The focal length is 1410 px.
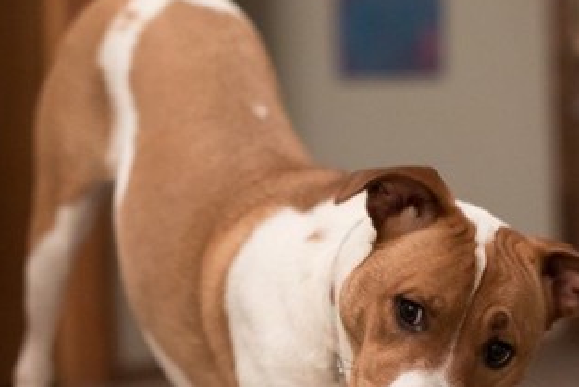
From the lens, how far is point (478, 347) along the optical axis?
171 centimetres

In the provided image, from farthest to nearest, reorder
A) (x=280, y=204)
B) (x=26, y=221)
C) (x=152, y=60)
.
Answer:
1. (x=26, y=221)
2. (x=152, y=60)
3. (x=280, y=204)

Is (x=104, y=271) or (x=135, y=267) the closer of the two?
(x=135, y=267)

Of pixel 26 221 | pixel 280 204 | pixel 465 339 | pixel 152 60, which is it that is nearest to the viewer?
pixel 465 339

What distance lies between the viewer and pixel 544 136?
6.54 meters

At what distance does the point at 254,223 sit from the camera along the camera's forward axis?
215 cm

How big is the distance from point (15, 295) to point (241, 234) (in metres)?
2.57

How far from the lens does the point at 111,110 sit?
2.64m

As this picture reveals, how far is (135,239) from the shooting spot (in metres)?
2.44

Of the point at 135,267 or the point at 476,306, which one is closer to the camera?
the point at 476,306

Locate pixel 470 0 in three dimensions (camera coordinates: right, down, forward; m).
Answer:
(0.84, -0.89, 6.53)

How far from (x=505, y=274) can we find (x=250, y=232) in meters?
0.51

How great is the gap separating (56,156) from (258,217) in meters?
0.71

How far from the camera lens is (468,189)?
6.59m

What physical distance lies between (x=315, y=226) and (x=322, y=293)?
140 millimetres

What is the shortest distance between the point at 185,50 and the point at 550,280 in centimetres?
92

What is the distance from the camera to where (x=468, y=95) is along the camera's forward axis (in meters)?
6.57

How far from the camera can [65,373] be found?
4.84 metres

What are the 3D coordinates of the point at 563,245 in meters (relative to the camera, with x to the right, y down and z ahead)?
(0.36, 0.07, 1.85)

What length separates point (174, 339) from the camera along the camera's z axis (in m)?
2.37

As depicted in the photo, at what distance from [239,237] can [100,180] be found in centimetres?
60

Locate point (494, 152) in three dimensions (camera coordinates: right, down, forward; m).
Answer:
(0.96, -0.19, 6.56)

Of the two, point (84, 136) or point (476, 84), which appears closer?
point (84, 136)
